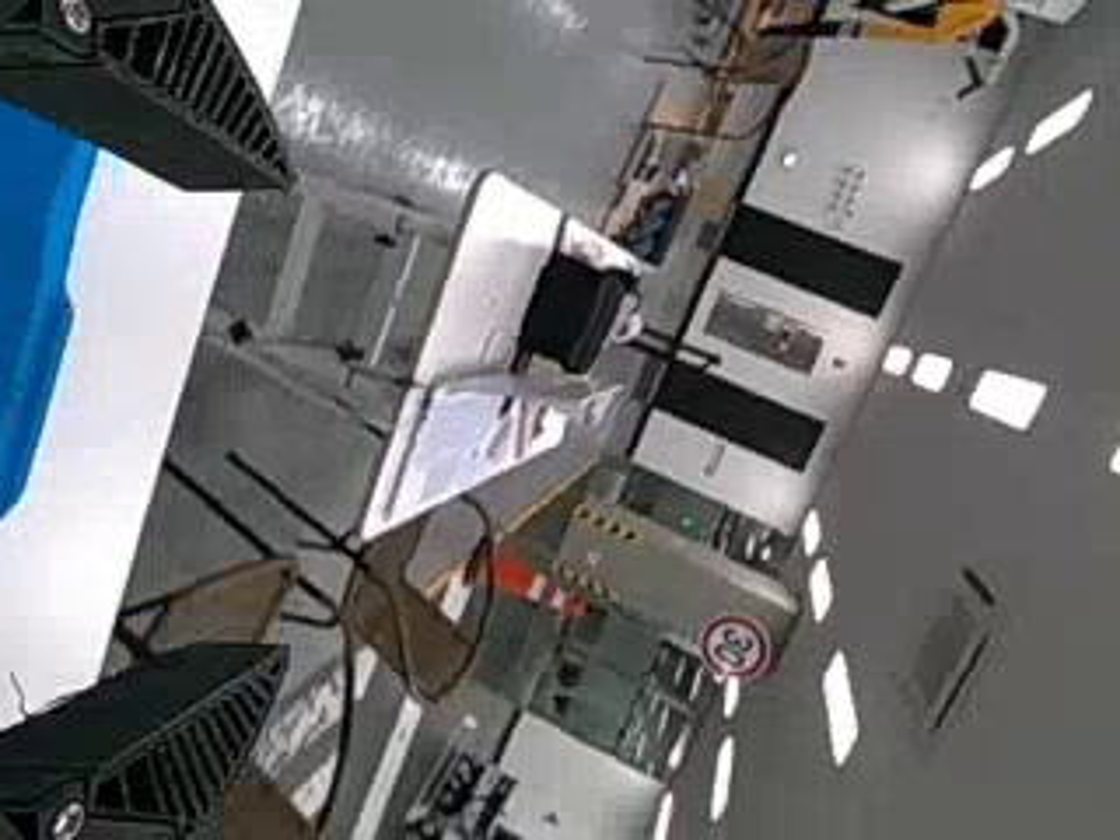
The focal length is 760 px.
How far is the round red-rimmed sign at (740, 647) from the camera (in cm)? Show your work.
Physical size: about 46.7 cm
Opposite edges: (700, 641), (773, 653)
Size in pixels = sqrt((773 - 700)^2 + (653 - 641)^2) = 74 px
Distance = focal length * physical size / size in pixels = 760 * 46.7 / 74 = 479.6 cm
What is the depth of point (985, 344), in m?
5.98
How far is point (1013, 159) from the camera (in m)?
7.95
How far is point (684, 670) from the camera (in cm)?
1003.6
